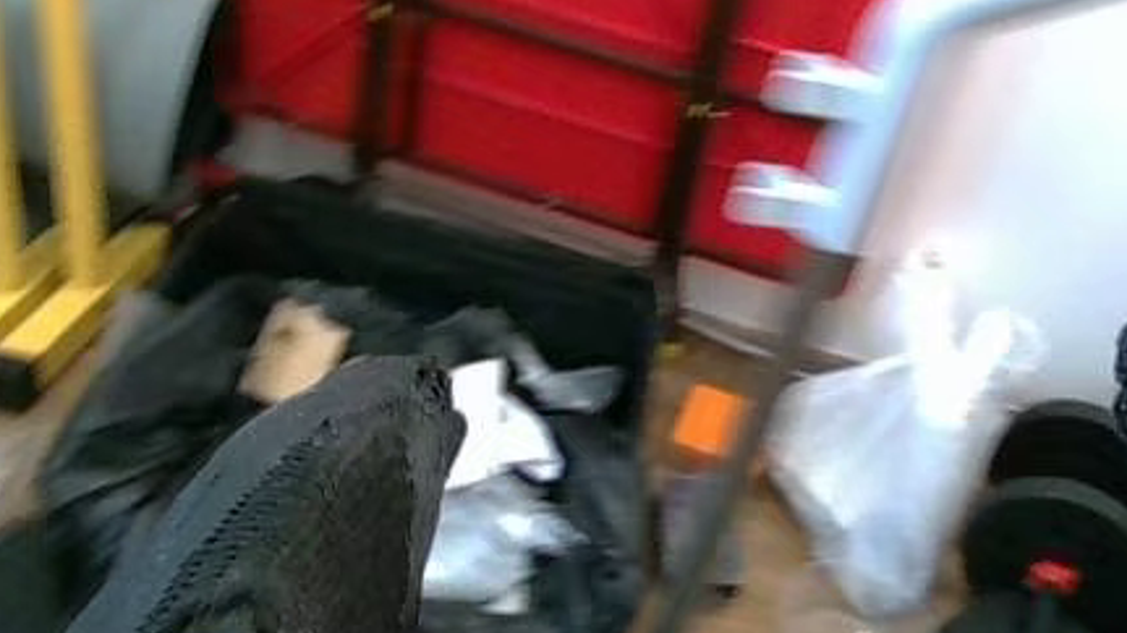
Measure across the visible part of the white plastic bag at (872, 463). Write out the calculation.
Physical size ~ 35.0 cm
Edges: (825, 564), (953, 292)
Apparent size = sqrt((953 - 825)**2 + (564 - 292)**2) = 301 px
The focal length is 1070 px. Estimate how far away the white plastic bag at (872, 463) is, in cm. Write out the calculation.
Distance = focal length * physical size / apparent size = 1070 * 35.0 / 301 = 124.4 cm
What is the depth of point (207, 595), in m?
0.065
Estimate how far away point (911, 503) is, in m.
1.169
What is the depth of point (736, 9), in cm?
117.5
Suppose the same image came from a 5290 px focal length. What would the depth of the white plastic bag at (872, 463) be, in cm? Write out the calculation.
Distance = focal length * physical size / apparent size = 5290 * 35.0 / 301 = 615.1 cm
